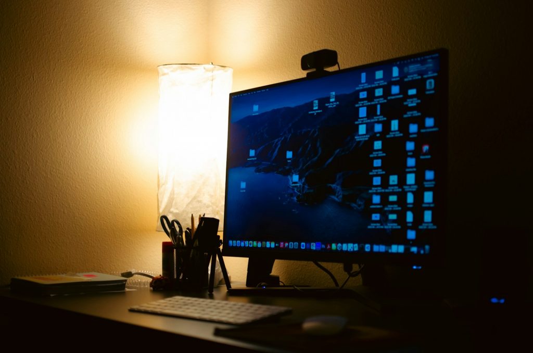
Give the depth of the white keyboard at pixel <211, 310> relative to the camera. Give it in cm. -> About 132.2 cm
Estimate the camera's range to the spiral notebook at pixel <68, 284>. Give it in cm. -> About 156.4 cm
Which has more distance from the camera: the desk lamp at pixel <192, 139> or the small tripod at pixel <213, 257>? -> The desk lamp
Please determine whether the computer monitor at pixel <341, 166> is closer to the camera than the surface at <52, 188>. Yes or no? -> Yes
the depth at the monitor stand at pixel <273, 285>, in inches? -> About 68.3 in
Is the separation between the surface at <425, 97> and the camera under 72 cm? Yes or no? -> No
